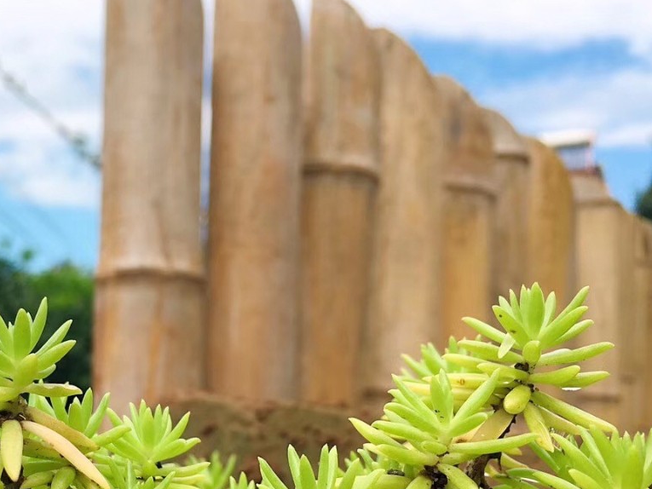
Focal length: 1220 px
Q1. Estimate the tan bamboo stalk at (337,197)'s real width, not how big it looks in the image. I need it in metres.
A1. 0.07 m.

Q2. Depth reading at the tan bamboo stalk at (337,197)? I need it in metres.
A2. 1.29 m.

